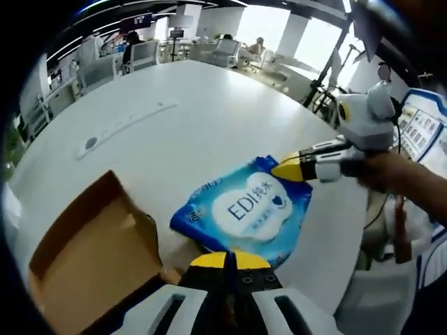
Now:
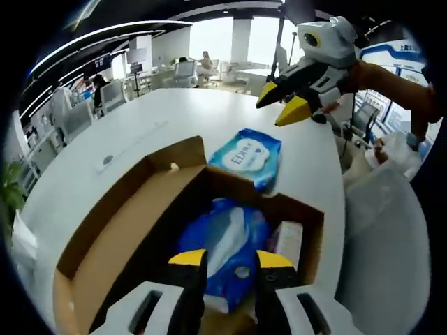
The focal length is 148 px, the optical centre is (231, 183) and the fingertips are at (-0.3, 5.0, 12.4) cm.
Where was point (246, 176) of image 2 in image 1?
[245, 249]
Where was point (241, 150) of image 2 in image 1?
[250, 193]
